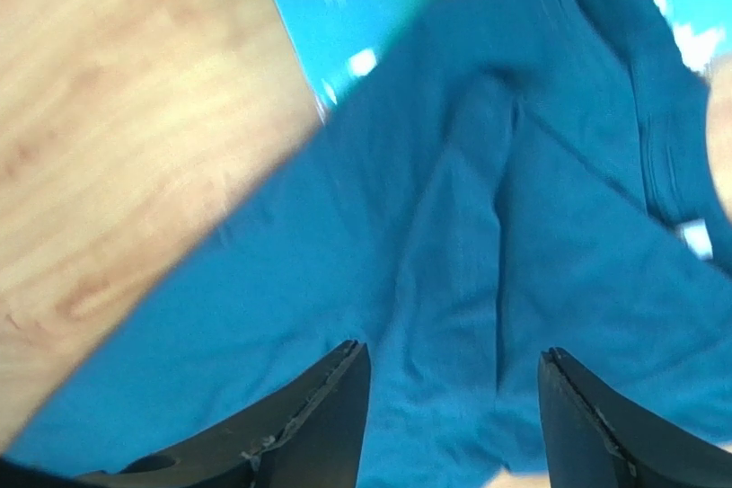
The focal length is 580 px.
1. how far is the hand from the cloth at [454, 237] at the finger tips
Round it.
14 cm
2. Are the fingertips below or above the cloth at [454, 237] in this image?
below
